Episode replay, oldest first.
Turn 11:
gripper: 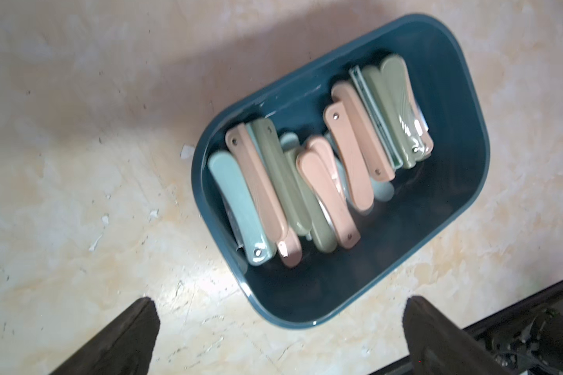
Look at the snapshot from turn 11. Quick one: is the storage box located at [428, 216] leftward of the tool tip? No
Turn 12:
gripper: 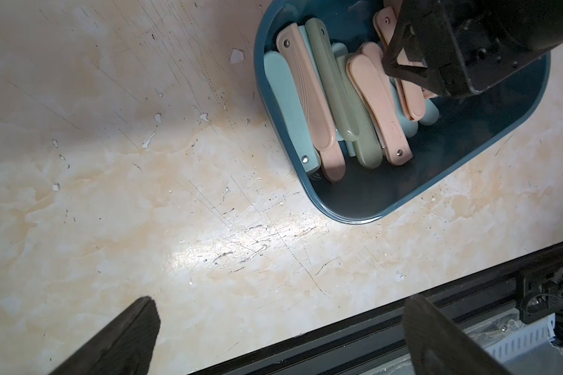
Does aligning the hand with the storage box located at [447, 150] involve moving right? Yes
